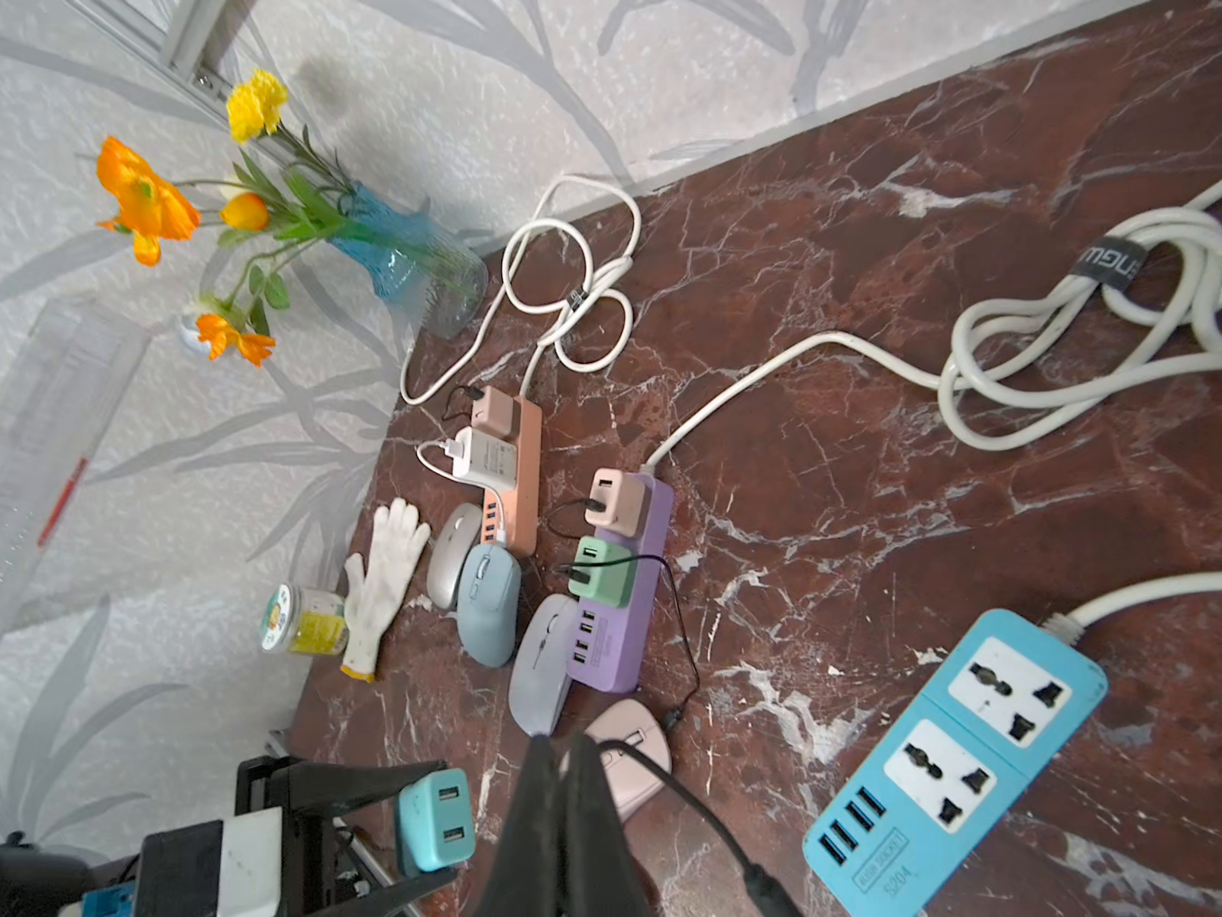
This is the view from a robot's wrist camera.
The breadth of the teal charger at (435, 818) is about 4.1 centimetres.
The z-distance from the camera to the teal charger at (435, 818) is 26.9 centimetres.
